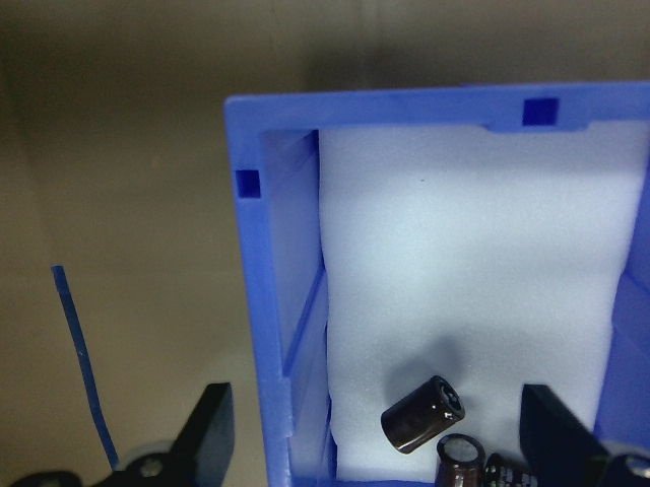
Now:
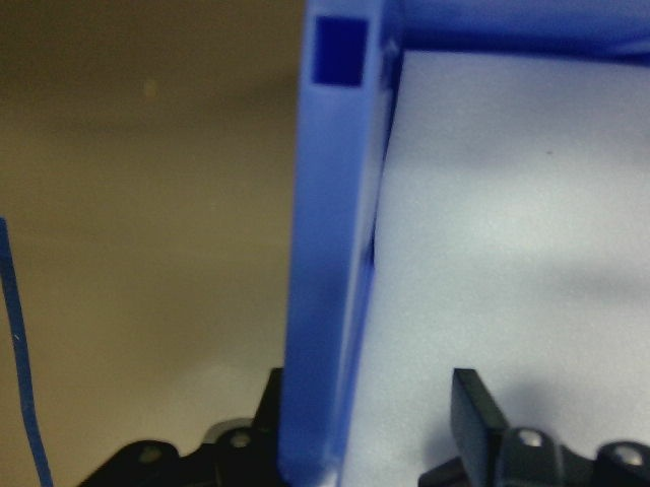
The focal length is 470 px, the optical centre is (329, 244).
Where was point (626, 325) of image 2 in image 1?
[500, 286]
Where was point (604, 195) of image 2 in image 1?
[466, 201]
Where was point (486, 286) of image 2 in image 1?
[402, 272]
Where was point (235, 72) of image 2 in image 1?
[212, 147]
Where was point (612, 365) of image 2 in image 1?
[498, 315]
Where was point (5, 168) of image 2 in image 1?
[61, 233]
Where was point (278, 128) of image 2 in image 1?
hidden
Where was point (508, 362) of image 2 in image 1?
[427, 323]
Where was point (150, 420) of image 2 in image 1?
[188, 403]
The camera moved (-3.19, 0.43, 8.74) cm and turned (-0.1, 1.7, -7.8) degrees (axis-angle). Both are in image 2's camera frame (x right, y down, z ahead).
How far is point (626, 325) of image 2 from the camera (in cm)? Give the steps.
Same point in image 1: (500, 286)
Lens distortion: small
With the camera's turn undone = (500, 286) rotated by (0.1, -1.7, 7.8) degrees = (477, 306)
Disparity in x = 477 - 626 = -149 px
Pixels from centre = 477 - 329 = 148 px
Depth = (focal length * move right - pixels from centre * move ahead) / disparity = (470 * (-3.19) - 148 * 8.74) / (-149) = (-1499.3 - 1293.52) / (-149) = -2792.82 / (-149) = 18.7 cm
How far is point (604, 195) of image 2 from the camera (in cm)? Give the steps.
Same point in image 1: (466, 201)
Lens distortion: small
With the camera's turn undone = (466, 201) rotated by (0.1, -1.7, 7.8) degrees = (456, 218)
Disparity in x = 456 - 604 = -148 px
Pixels from centre = 456 - 329 = 127 px
Depth = (focal length * move right - pixels from centre * move ahead) / disparity = (470 * (-3.19) - 127 * 8.74) / (-148) = (-1499.3 - 1109.98) / (-148) = -2609.28 / (-148) = 17.6 cm
